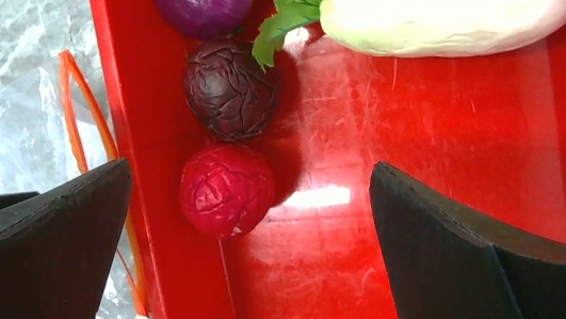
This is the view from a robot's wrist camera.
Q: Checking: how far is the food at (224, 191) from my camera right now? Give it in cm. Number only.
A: 26.1
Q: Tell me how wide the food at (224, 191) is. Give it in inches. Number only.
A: 2.5
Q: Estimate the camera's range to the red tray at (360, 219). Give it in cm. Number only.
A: 29.5
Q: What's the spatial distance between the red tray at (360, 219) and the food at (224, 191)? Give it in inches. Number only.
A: 4.0
